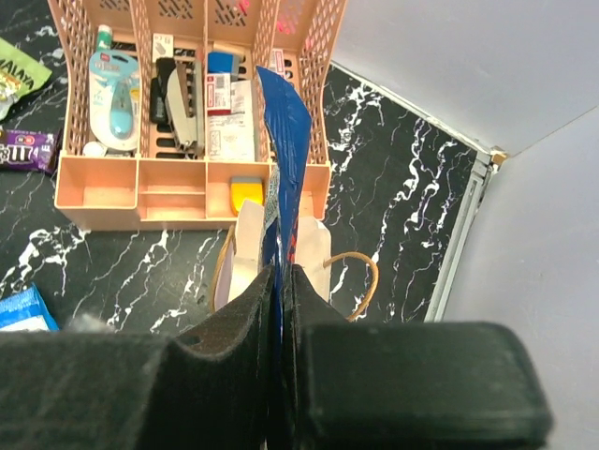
<question>Camera-to-pixel 64,73 range?
1) 98.1 centimeters 2) 180.2 centimeters 3) 53.4 centimeters 4) 29.1 centimeters</question>
<answer>3)</answer>
<question>Compared with pixel 137,80, is pixel 499,206 closer to the camera?
1) Yes 2) No</question>
<answer>2)</answer>
<question>Please report the distance between the lens and pixel 256,404.
1) 5.8 centimeters 2) 0.8 centimeters 3) 1.5 centimeters 4) 3.0 centimeters</question>
<answer>1)</answer>
<question>Tell me whether pixel 17,180 is closer to the camera than pixel 213,16.
1) No 2) Yes</question>
<answer>2)</answer>
<question>From where this photo was taken, how far away is pixel 145,216?
1) 48.0 centimeters 2) 92.6 centimeters</question>
<answer>1)</answer>
<question>Distance of pixel 64,73 relative to pixel 499,206?
1) 118.6 centimeters 2) 193.2 centimeters 3) 44.7 centimeters 4) 72.8 centimeters</question>
<answer>4)</answer>
